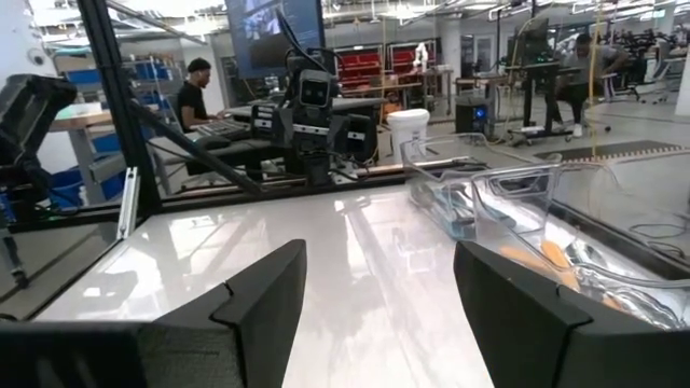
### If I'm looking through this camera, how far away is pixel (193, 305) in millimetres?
64

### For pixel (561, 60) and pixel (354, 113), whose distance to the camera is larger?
pixel (561, 60)

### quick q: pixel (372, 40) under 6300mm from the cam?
yes

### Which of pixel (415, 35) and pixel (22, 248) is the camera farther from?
pixel (415, 35)

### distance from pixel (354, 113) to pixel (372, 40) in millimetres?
4663

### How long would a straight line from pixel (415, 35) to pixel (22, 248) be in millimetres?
5053

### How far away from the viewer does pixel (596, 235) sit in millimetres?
472

